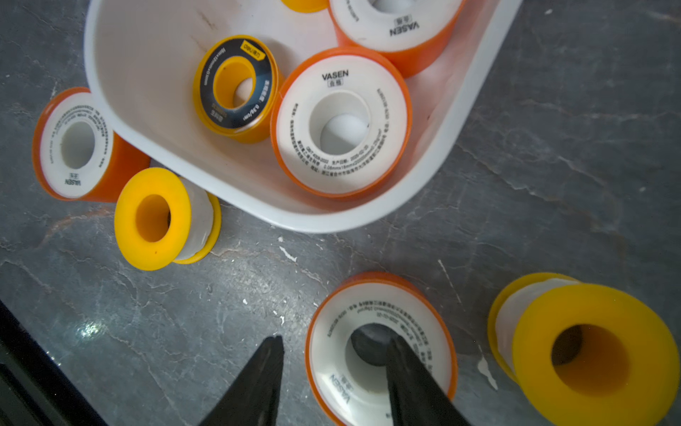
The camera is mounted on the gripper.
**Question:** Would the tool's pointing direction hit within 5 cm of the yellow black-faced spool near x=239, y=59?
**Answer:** No.

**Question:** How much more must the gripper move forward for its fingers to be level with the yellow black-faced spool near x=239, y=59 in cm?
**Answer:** 10

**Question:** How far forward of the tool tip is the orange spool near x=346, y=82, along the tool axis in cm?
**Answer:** 7

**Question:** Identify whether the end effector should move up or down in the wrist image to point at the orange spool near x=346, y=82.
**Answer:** up

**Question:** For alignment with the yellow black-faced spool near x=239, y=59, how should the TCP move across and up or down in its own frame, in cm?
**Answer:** 6 left; 10 up

